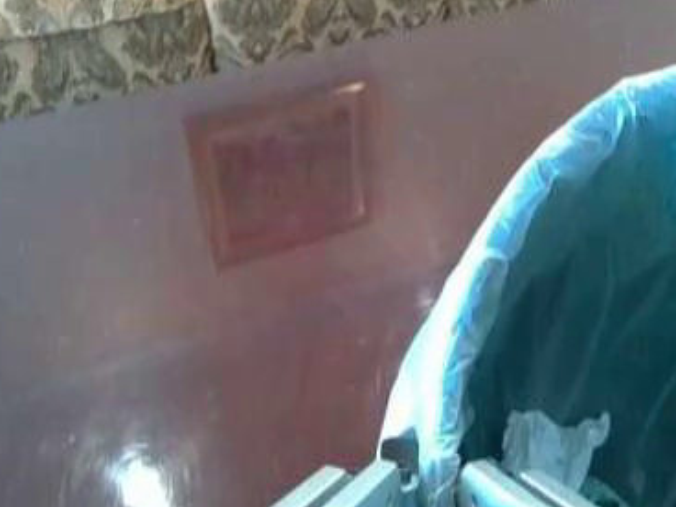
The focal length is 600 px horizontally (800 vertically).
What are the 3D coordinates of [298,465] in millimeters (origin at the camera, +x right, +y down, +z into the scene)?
(-34, 140, 535)

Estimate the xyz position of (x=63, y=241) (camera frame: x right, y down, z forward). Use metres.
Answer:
(-0.320, -0.011, 0.730)

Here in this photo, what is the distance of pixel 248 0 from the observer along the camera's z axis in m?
1.237

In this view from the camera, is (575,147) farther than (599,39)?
No

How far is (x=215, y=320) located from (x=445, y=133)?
38.0 centimetres

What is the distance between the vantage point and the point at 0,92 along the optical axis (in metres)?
1.191

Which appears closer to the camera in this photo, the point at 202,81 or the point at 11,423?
the point at 11,423

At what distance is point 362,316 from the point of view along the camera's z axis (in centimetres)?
63.2

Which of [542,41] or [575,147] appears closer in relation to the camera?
[575,147]

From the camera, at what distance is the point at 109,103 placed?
89.6cm

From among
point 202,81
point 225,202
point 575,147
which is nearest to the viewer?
point 575,147

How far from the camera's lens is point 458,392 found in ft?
0.674

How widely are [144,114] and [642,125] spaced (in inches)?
30.42

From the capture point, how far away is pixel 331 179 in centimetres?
77.9

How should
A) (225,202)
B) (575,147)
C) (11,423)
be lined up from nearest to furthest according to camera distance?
(575,147), (11,423), (225,202)

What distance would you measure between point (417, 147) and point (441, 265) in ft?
0.601

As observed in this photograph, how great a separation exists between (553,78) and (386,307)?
1.519 feet

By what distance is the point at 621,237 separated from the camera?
0.266 m

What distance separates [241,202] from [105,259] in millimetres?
163

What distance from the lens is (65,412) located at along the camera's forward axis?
58.4 cm

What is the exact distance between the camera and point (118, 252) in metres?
0.714

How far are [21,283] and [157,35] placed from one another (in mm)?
633

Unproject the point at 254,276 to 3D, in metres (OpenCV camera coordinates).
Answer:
(-0.092, 0.019, 0.680)
